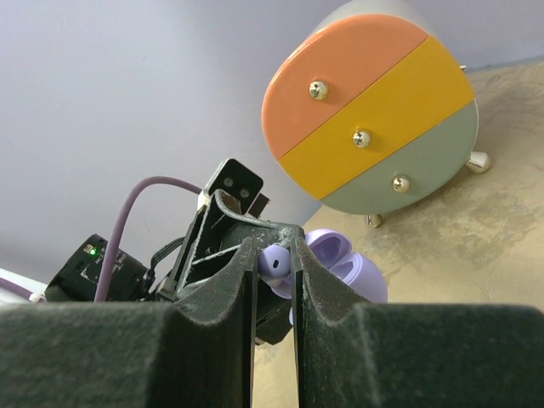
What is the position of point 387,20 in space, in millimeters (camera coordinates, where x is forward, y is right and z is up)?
(314, 104, 178)

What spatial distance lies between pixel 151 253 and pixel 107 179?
0.561 feet

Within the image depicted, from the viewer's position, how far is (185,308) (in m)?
0.073

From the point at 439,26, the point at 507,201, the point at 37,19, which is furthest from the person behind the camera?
the point at 439,26

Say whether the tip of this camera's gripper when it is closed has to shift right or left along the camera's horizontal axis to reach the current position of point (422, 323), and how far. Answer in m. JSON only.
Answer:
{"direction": "right", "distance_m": 0.016}

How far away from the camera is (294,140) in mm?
412

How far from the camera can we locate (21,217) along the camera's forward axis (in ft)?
2.050

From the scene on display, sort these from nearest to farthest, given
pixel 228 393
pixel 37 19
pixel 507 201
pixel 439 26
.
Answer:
1. pixel 228 393
2. pixel 507 201
3. pixel 37 19
4. pixel 439 26

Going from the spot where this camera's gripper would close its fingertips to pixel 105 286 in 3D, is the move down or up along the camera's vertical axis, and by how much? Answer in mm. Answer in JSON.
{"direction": "down", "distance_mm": 39}

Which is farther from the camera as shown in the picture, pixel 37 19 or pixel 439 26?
pixel 439 26

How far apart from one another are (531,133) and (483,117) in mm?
99

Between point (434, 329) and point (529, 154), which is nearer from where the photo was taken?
point (434, 329)

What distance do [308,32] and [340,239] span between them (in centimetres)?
59.0

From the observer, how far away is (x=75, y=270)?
0.794 feet

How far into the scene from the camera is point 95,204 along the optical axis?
2.115 ft

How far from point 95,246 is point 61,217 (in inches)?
18.56

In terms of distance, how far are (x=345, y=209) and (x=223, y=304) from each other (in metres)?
0.400

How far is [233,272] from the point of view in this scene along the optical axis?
101 mm

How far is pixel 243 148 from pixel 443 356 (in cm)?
65.6

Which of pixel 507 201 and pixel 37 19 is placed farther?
pixel 37 19

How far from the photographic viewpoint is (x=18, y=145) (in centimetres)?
59.3

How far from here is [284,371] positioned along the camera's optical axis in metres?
0.429

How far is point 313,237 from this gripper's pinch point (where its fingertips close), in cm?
2.0

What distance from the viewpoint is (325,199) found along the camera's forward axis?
457mm

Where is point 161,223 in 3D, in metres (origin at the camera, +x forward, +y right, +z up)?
(0.678, -0.235, -0.031)

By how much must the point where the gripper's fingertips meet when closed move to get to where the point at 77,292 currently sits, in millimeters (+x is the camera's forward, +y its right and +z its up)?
(94, -147, -46)

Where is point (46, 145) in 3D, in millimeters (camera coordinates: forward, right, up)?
(601, -422, 114)
